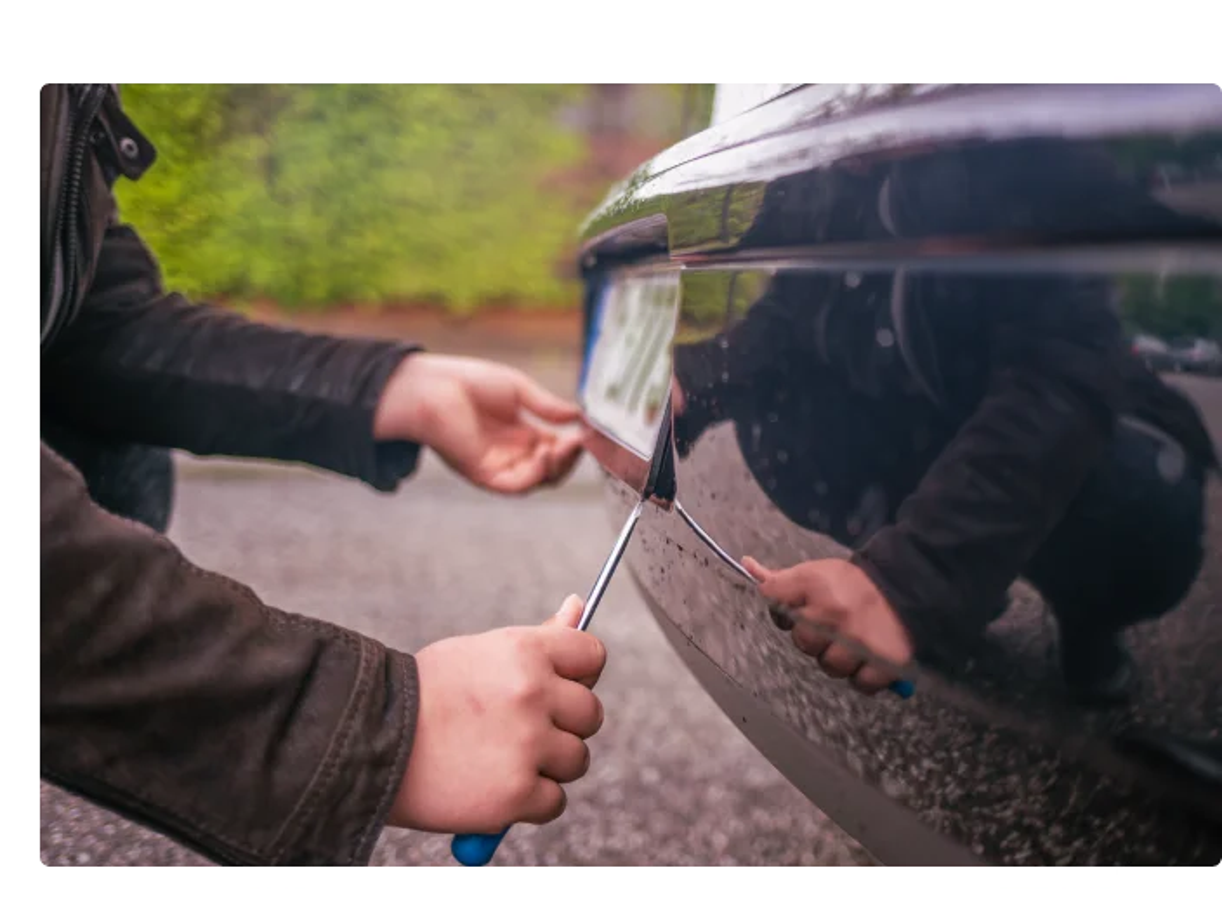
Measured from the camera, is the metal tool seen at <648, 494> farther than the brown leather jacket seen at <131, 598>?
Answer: yes
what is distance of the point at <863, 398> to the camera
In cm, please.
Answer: The point at <863, 398> sits about 46.9 cm away.
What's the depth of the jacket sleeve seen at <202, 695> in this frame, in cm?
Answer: Maybe 51.5 cm.
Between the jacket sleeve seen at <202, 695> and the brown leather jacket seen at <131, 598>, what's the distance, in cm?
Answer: Estimated: 5.2 cm.
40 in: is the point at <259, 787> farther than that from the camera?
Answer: no
